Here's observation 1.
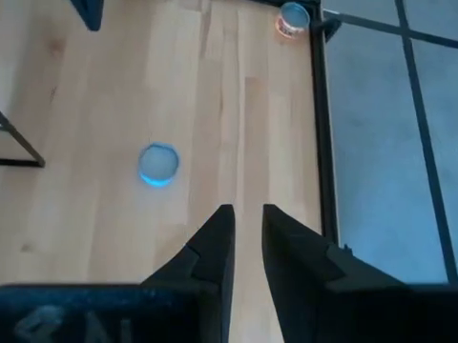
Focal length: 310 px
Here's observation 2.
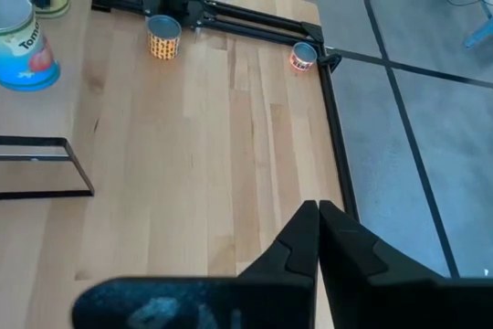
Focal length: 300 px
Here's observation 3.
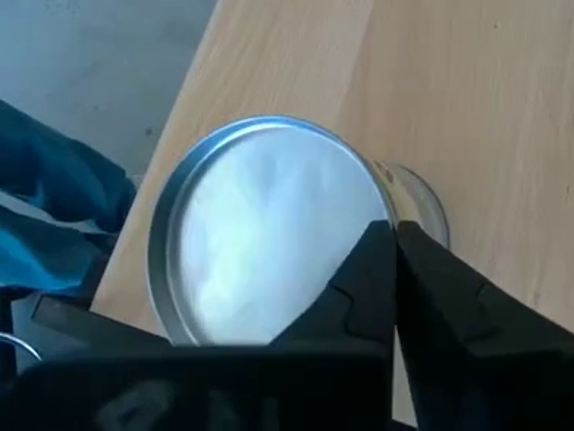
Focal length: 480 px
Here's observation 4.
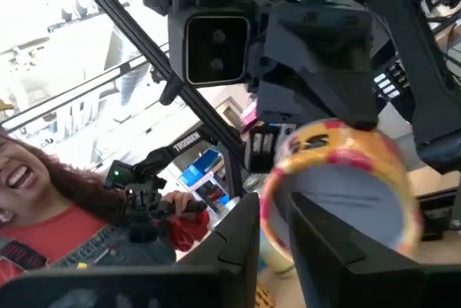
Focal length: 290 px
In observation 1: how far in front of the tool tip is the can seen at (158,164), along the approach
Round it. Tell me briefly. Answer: 37 centimetres from the fingertips.
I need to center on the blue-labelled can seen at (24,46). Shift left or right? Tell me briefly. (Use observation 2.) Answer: From what I can see, left.
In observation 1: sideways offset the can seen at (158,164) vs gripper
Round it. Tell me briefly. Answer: It comes to 10 centimetres to the left.
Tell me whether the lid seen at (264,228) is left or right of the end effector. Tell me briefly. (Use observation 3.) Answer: Confirmed: left.
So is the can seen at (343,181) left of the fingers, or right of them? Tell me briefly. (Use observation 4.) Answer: Right, no doubt.
